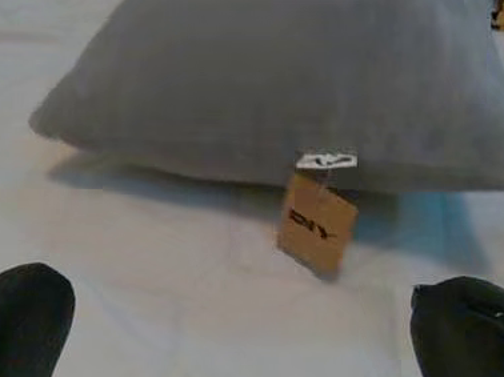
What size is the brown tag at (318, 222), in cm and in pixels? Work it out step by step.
Actual span ~ 3.8 cm
Edge pixels: (283, 213), (350, 232)
Apparent span = sqrt((350 - 283)**2 + (232 - 213)**2) = 70 px
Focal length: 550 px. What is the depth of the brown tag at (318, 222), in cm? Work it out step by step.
Depth = focal length * actual span / apparent span = 550 * 3.8 / 70 = 29.9 cm
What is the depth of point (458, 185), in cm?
25.8
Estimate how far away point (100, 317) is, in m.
0.289
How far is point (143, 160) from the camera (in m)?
0.322
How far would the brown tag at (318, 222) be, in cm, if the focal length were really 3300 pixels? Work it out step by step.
Depth = focal length * actual span / apparent span = 3300 * 3.8 / 70 = 179.1 cm
